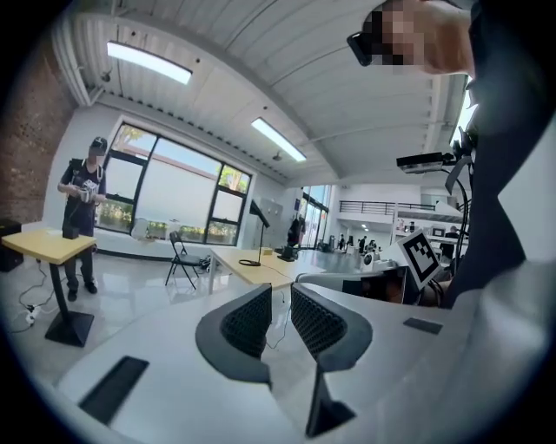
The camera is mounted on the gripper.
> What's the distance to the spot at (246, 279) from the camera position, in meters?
about 0.87 metres
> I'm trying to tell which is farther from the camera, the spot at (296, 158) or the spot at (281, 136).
the spot at (296, 158)
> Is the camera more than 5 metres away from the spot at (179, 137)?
no
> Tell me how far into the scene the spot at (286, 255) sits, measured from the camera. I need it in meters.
about 1.64 metres
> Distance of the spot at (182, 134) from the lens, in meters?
about 2.06 metres
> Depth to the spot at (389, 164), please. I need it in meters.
about 2.17 metres
